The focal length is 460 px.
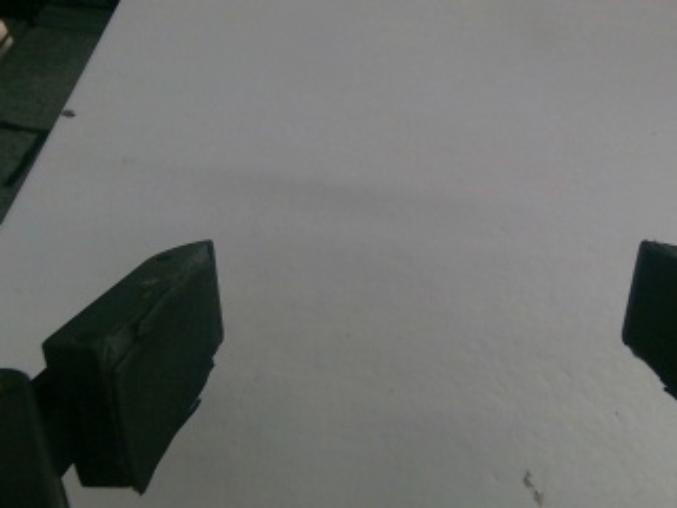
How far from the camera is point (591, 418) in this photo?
13.2 centimetres

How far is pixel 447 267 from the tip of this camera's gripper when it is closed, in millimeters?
49

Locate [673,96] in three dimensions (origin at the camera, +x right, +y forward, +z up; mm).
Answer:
(185, 237, 87)

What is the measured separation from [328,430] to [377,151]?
0.359 ft

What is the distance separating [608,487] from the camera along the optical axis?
12.1 centimetres

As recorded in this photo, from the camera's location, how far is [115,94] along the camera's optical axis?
0.188 metres

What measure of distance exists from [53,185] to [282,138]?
8.0 centimetres

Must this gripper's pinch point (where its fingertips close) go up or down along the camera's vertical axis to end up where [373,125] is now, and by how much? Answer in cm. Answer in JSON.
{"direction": "up", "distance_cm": 6.1}

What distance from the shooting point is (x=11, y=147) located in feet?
3.274

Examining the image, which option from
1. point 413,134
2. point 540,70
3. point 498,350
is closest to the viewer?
point 498,350

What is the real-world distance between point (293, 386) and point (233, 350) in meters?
0.020

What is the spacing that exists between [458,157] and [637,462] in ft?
0.408

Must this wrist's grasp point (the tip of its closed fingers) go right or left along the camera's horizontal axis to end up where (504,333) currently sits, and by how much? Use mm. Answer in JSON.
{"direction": "right", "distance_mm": 35}

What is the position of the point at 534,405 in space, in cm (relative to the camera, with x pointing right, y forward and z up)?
(5.8, 13.2, -4.5)

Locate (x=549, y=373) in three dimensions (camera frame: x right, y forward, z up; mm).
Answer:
(66, 139, -37)

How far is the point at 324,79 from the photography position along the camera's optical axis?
20.7 cm

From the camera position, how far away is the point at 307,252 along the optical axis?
15.5cm

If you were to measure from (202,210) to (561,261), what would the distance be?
13.0 cm

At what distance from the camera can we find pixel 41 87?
109.4cm

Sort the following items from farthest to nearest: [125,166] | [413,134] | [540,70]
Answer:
[540,70], [413,134], [125,166]

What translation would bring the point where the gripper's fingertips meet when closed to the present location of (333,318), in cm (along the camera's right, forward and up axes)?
(-2.0, 3.0, -1.2)

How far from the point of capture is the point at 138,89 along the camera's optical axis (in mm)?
191

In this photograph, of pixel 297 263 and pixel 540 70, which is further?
pixel 540 70

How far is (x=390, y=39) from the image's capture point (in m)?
0.231

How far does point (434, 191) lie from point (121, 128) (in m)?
0.121

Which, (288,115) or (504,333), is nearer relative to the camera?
(504,333)

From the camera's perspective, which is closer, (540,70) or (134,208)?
(134,208)
